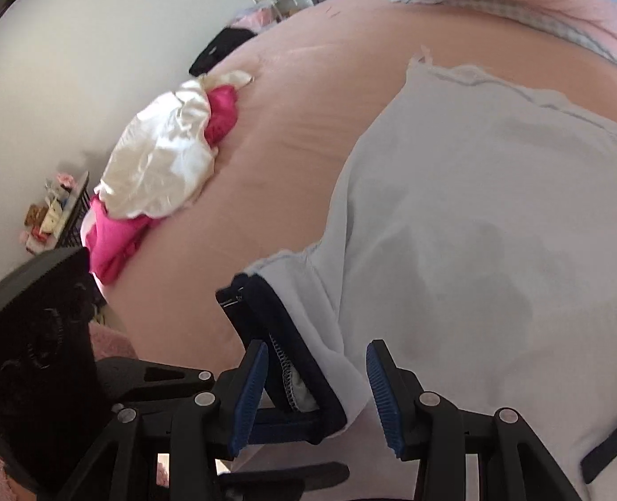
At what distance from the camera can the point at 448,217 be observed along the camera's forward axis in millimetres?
159

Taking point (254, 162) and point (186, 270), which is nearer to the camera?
point (186, 270)

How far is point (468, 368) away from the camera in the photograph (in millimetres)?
114

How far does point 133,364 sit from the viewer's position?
125 millimetres

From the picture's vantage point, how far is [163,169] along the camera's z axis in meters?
0.35

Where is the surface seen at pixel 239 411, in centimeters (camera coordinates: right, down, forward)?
(-2.1, 4.7, 6.9)

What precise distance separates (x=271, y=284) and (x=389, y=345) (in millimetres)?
72

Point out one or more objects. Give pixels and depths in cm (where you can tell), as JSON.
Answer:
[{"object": "sleeve", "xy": [302, 273]}, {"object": "white shirt", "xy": [497, 233], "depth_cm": 13.7}, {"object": "pink bedspread", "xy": [297, 113], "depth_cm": 32.8}]

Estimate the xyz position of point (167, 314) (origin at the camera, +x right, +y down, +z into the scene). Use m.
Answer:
(-0.141, 0.061, 0.242)

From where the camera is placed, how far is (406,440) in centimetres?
5.7

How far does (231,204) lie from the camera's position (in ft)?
0.92

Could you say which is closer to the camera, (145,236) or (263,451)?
(263,451)

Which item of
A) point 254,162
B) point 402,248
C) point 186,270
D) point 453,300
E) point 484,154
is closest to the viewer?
point 453,300

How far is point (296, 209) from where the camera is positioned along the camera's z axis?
238 millimetres

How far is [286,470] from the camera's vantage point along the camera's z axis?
0.08m

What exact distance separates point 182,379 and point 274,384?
0.05 m

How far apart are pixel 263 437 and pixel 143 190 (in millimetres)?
341

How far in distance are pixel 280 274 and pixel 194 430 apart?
0.10 meters
